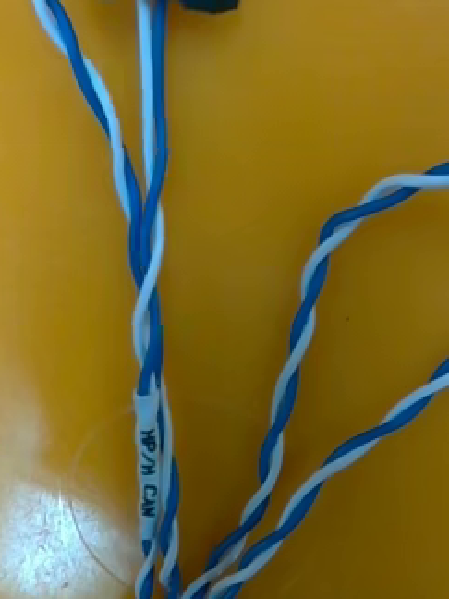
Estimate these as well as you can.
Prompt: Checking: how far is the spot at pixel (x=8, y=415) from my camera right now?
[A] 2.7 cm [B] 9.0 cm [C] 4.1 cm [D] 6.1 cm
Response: B

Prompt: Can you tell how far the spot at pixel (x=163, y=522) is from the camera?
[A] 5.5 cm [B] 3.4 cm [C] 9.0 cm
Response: C

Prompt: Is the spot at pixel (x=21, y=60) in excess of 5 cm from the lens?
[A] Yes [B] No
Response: A

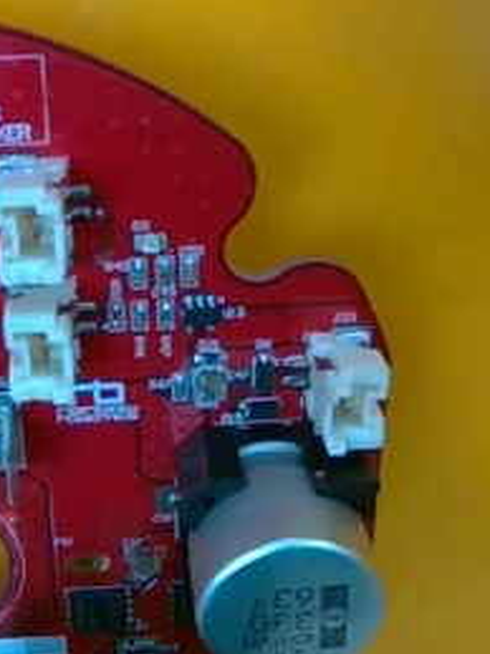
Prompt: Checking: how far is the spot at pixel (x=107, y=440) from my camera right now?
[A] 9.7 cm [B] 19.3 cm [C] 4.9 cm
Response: A

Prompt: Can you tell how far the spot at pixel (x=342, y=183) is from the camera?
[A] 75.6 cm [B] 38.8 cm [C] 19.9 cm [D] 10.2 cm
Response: D

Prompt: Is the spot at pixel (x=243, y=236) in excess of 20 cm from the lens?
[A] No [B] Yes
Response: A

